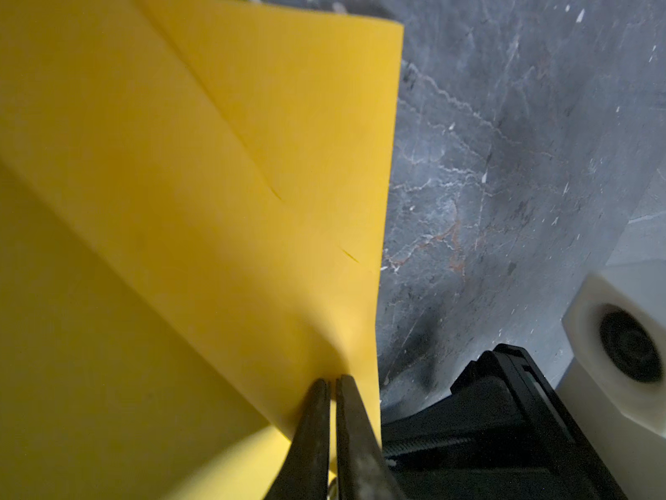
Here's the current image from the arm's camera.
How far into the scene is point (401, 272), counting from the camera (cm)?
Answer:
10.4 centimeters
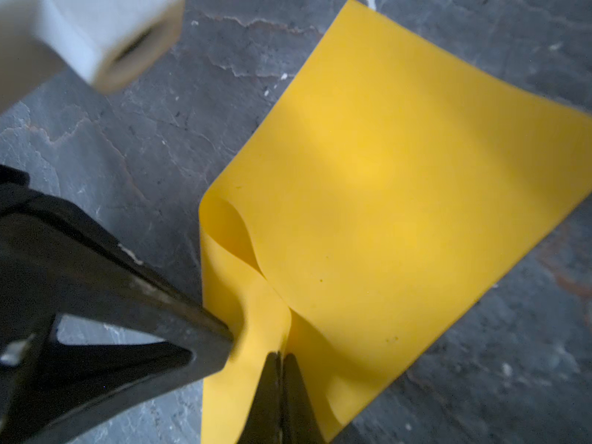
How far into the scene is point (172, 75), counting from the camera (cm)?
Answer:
12.8 centimeters
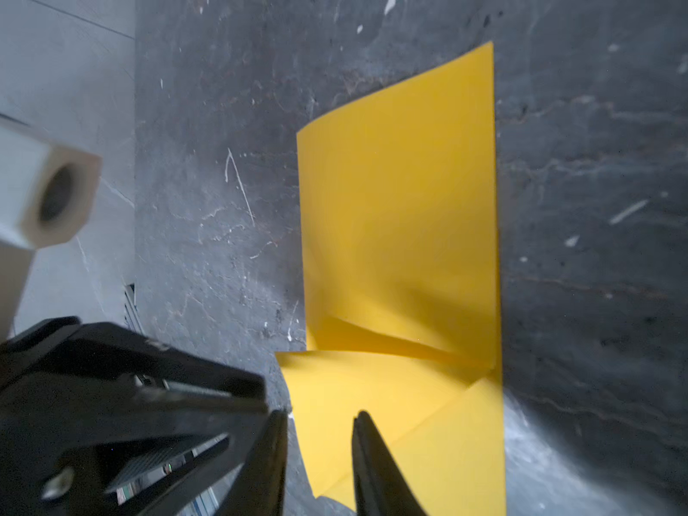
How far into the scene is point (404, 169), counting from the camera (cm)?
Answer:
12.4 centimeters
